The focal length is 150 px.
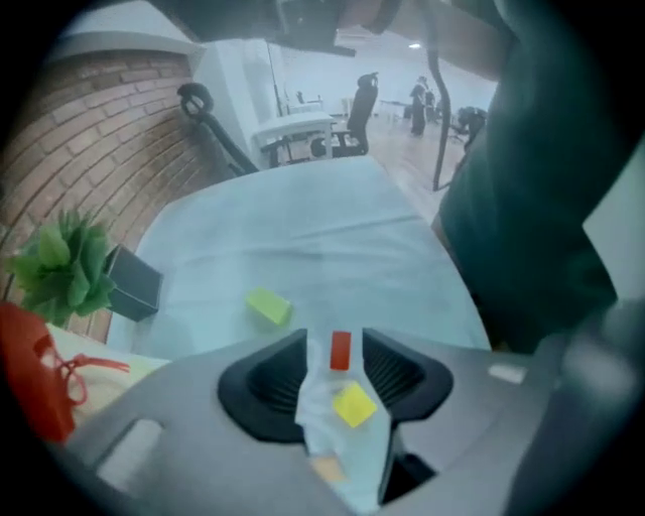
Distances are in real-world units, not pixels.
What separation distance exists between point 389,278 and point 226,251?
29.1cm

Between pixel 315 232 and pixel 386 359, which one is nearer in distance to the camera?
pixel 386 359

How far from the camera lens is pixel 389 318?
0.176 meters

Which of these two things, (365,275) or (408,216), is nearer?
(365,275)

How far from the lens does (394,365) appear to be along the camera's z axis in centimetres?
6.5

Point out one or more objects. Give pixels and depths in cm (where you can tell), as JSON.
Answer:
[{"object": "yellow block", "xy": [356, 403]}, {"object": "red block", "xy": [341, 351]}, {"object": "table", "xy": [301, 233], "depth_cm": 26.7}, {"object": "yellow-green block", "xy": [267, 306], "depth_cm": 18.2}]

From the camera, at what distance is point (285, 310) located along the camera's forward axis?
17.9 cm

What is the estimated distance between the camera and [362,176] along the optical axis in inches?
14.37

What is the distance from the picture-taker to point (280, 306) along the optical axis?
182mm

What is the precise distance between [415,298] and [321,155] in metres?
1.611

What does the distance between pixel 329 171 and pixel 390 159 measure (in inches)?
94.19

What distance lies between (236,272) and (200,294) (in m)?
0.079

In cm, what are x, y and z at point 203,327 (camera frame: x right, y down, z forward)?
(-19.2, 10.9, 18.1)

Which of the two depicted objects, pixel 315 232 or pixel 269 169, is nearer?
pixel 315 232

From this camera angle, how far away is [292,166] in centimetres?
43.2

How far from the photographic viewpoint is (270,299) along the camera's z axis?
18.7 cm

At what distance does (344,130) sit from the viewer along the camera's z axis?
1.155 m

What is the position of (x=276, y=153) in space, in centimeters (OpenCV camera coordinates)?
(-42.8, -84.3, 107.3)
